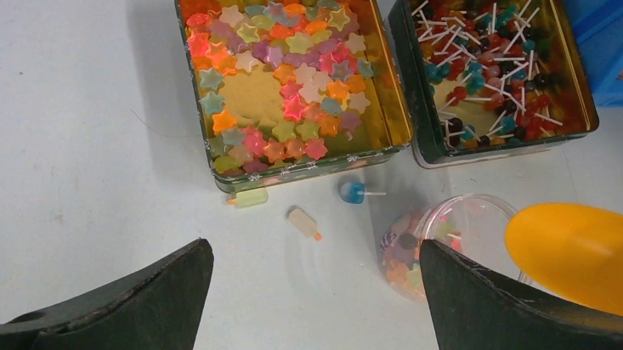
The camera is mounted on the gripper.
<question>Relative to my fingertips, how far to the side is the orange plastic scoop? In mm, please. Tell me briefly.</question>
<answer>About 171 millimetres right, I think.</answer>
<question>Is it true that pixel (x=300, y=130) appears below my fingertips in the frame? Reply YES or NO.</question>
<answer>NO.</answer>
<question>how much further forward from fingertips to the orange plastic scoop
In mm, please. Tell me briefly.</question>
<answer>Still 36 millimetres.</answer>
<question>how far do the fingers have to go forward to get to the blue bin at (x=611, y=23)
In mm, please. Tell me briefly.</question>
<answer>255 millimetres in the pointing direction.</answer>
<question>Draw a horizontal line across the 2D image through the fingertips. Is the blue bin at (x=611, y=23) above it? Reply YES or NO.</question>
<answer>YES.</answer>
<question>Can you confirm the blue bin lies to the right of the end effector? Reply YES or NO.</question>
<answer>YES</answer>
